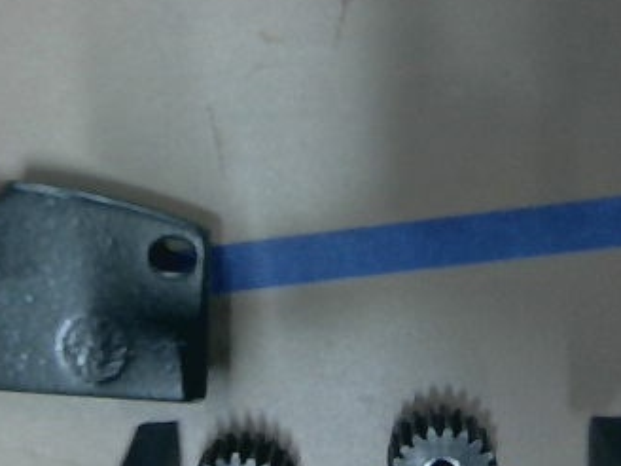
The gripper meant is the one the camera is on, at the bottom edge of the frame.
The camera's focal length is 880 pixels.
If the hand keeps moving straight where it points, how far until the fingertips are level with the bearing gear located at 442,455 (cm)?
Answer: 1.5 cm
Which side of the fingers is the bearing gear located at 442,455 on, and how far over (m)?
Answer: 0.013 m to the right
